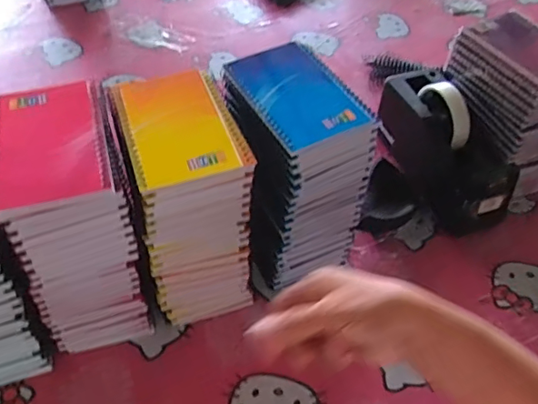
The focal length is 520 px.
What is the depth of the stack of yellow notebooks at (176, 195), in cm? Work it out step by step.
Endpoints: (171, 75), (224, 314)
True size ≈ 23.9 cm
Size in pixels = √((224 − 171)² + (314 − 75)²) = 245 px
Depth = focal length × true size / size in pixels = 520 × 23.9 / 245 = 50.7 cm
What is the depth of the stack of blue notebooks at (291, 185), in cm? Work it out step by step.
Endpoints: (291, 42), (325, 266)
True size ≈ 23.5 cm
Size in pixels = √((325 − 291)² + (266 − 42)²) = 227 px
Depth = focal length × true size / size in pixels = 520 × 23.5 / 227 = 53.8 cm
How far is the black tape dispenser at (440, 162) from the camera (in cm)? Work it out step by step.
Endpoints: (391, 75), (498, 222)
True size ≈ 22.2 cm
Size in pixels = √((498 − 391)² + (222 − 75)²) = 182 px
Depth = focal length × true size / size in pixels = 520 × 22.2 / 182 = 63.4 cm
